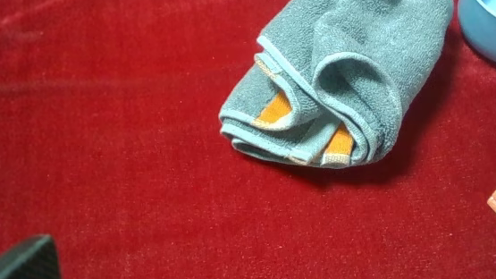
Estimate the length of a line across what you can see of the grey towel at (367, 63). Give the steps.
Real size ≈ 11.5 cm
Edges: (277, 15), (419, 90)
Apparent size = √((419 - 277)² + (90 - 15)²) = 161 px
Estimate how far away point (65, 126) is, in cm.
42.8
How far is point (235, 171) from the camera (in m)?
0.404
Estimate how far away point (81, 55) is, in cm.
46.5
